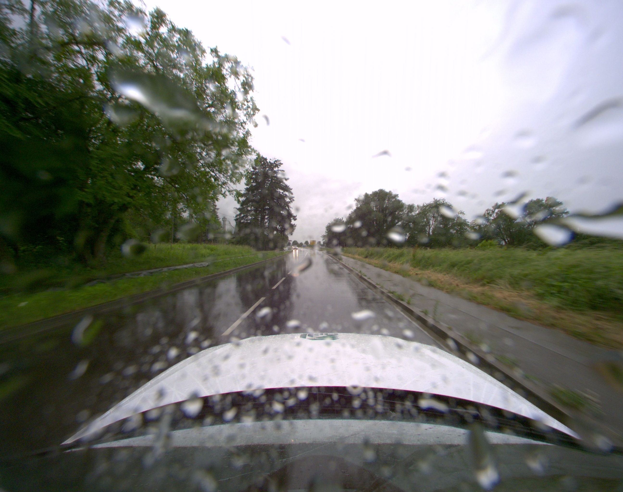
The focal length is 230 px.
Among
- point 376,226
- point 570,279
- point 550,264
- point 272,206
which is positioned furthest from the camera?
point 376,226

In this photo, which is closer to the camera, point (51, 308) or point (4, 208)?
point (51, 308)

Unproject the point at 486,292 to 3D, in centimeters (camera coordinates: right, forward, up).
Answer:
(433, 594, -121)

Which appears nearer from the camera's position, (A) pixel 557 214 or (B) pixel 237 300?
(B) pixel 237 300

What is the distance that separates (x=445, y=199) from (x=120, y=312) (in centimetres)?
7301

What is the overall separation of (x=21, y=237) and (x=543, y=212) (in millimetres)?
99000

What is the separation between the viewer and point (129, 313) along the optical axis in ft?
22.9

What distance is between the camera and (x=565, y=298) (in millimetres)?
4820

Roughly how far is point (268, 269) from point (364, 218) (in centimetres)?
3156

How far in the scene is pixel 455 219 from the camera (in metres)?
64.6

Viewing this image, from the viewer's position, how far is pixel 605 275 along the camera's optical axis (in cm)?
447

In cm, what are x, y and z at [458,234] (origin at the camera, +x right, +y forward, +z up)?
(3846, 6291, 264)

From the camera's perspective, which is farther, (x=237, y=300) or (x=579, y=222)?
(x=579, y=222)

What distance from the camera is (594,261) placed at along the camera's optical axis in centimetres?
504

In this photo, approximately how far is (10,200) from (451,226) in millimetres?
74914

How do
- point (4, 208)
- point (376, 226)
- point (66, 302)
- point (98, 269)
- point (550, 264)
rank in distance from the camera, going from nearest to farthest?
point (66, 302)
point (550, 264)
point (4, 208)
point (98, 269)
point (376, 226)

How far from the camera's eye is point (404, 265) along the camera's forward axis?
14.0 m

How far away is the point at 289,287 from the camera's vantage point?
8626 mm

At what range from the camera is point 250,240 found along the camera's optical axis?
60.7 m

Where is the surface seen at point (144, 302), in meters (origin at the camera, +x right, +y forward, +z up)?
(-5.44, 7.38, -1.81)

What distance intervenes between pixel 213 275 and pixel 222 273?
3.67 feet

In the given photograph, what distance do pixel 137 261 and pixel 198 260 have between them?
5330 mm

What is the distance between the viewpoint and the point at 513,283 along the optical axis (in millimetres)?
6341
